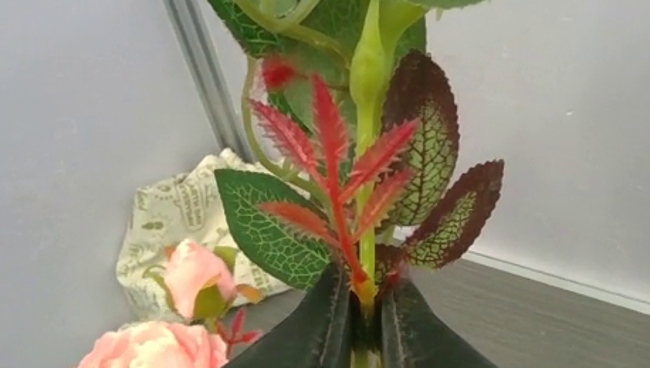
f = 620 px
i need the depth for point <359, 159>
(A) 1.1 inches (B) 4.5 inches (C) 2.3 inches

B

Estimate, in the real 3D scene, the distance from point <308, 328> to point <162, 182>.
(A) 30.3 inches (B) 13.8 inches (C) 66.2 inches

A

Depth reading at point <308, 328>?
(A) 3.9 inches (B) 6.0 inches (C) 14.4 inches (D) 9.3 inches

A

Work out whether point <162, 182> or point <456, 320> is the more distant one.
(A) point <162, 182> (B) point <456, 320>

A

I'd like the distance from the camera to point <209, 134>.
(A) 18.3 inches (B) 136.7 inches (C) 35.8 inches (D) 69.9 inches

C

Which is nearer to us in this shot, point <534, 0> or point <507, 157>?
(A) point <507, 157> (B) point <534, 0>

B

Distance, point <507, 157> to point <209, 134>?
(A) 17.3 inches (B) 6.5 inches (C) 10.6 inches

A

